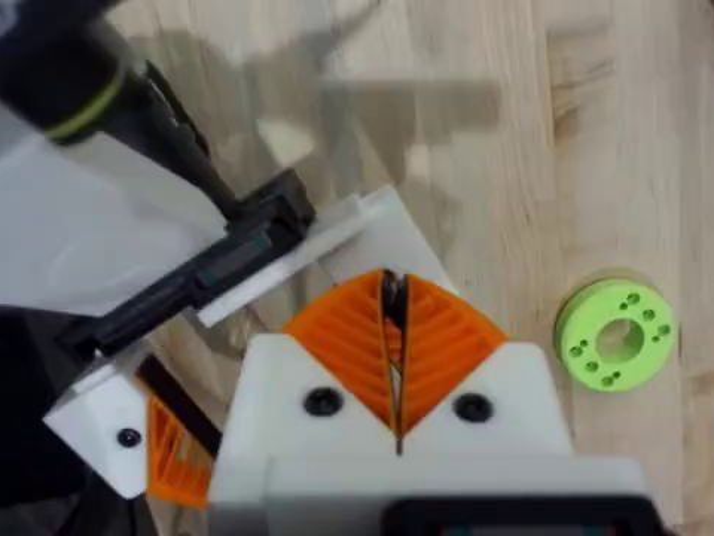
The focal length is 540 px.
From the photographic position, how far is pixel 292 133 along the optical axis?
373mm

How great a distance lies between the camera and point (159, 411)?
0.795ft

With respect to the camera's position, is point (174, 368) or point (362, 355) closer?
point (362, 355)

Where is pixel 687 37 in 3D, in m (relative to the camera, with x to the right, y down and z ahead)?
(0.226, -0.157, 0.358)

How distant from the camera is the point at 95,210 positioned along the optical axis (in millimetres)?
148

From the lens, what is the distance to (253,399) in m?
0.141

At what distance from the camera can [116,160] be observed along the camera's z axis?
15.0 cm

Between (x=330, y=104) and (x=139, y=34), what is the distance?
0.423ft

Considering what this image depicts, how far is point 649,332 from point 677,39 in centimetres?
20.9

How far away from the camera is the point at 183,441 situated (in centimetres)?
25.4

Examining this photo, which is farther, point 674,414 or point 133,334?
point 674,414

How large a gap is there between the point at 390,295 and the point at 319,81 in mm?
228

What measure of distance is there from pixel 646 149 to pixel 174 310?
1.117ft

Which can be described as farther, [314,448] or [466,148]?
[466,148]

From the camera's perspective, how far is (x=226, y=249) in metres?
0.193

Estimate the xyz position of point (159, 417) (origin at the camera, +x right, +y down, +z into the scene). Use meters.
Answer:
(-0.086, 0.066, 0.244)

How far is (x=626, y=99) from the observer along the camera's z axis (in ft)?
1.211

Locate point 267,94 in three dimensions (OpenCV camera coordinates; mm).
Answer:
(-60, -116, 365)

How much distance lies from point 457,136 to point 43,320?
4.205 ft

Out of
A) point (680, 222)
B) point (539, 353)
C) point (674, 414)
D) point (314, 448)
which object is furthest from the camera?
point (674, 414)

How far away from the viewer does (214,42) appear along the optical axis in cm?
35.5

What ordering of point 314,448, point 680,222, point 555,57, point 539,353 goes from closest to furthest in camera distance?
point 314,448, point 539,353, point 555,57, point 680,222
